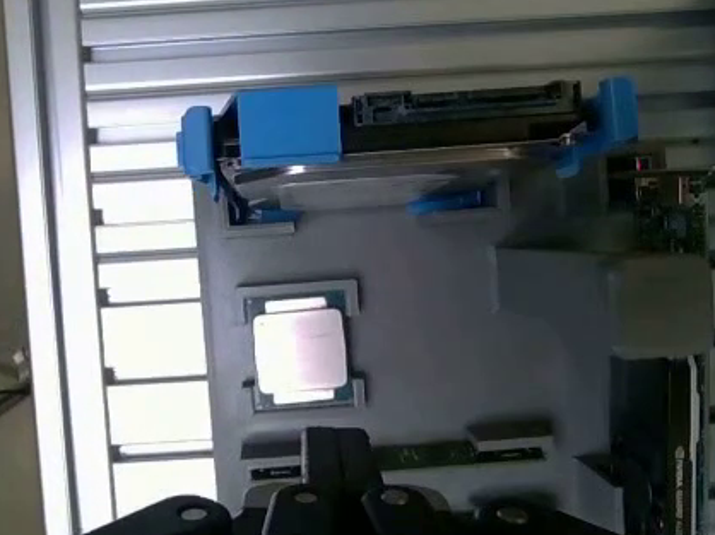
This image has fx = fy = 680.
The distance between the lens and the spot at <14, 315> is 1098mm.
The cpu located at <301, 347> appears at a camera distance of 313mm.
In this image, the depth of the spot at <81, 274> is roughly 322mm.
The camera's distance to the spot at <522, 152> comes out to 188mm.
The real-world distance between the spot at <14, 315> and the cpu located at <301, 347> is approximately 967mm.
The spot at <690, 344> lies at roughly 202mm from the camera.
